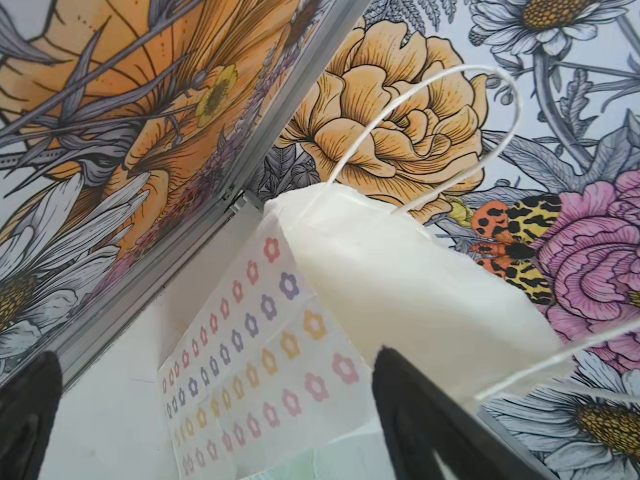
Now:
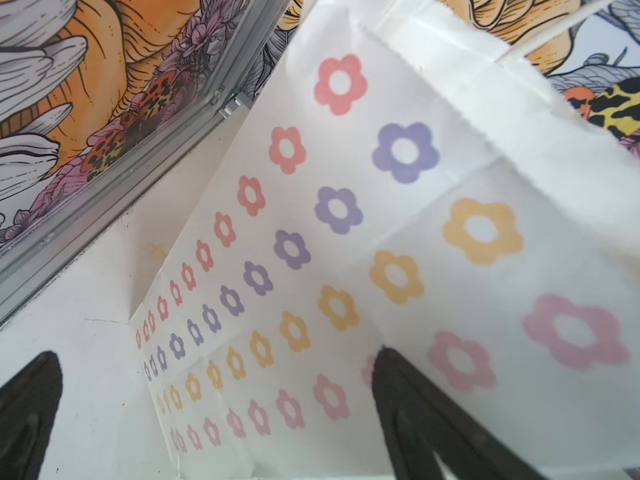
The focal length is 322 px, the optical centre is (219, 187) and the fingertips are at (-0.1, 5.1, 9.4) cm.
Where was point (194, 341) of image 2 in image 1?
[203, 383]
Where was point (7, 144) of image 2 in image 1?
[96, 254]
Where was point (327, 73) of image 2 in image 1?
[268, 243]
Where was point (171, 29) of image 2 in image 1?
[197, 167]
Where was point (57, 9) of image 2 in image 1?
[139, 183]
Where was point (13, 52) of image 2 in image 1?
[115, 208]
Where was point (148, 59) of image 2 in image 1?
[181, 186]
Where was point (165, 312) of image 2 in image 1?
[187, 362]
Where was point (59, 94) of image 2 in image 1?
[129, 220]
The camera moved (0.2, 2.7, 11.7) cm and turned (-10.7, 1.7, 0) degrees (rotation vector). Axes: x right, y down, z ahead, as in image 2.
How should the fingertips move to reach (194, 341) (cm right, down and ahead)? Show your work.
Match in image 1: (203, 383)
Lens distortion: small, but non-square pixels can throw off triangulation
Depth by eye ≈ 17.9 cm
Right of the camera ≈ -1.4 cm
Down from the camera ≈ 8.0 cm
Offset = (right, down, depth) − fingertips = (-1.4, 8.0, 17.9) − (-0.1, 5.1, 9.4) = (-1.3, 2.9, 8.5) cm
Between the fingers? no
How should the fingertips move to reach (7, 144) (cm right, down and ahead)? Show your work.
Match in image 1: (96, 254)
Lens distortion: small
Corrected for the turn = (96, 254) rotated by (10.7, -1.7, 0) degrees = (88, 193)
Parallax in x = 88 − 7 = 81 px
Pixels from centre = 88 − 219 = -131 px
Depth = (focal length × move right − pixels from centre × move ahead) ÷ parallax = (322 × 0.2 − (-131) × 11.7) ÷ 81 = (64.4 − (-1532.7)) ÷ 81 = 1597.1 ÷ 81 = 19.7 cm
Right of the camera ≈ -13.0 cm
Down from the camera ≈ -2.4 cm
Offset = (right, down, depth) − fingertips = (-13.0, -2.4, 19.7) − (-0.1, 5.1, 9.4) = (-12.9, -7.5, 10.3) cm
Between the fingers? no
